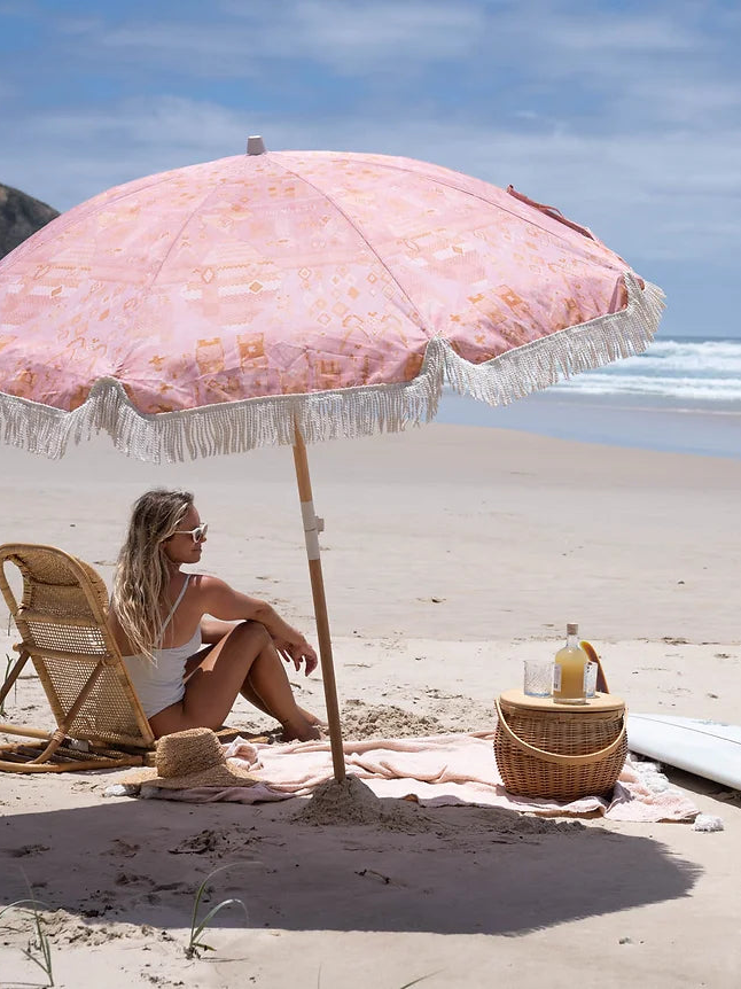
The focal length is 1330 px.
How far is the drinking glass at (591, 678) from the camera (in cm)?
499.6
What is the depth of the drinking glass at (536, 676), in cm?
507.8
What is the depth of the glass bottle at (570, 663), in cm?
496.1
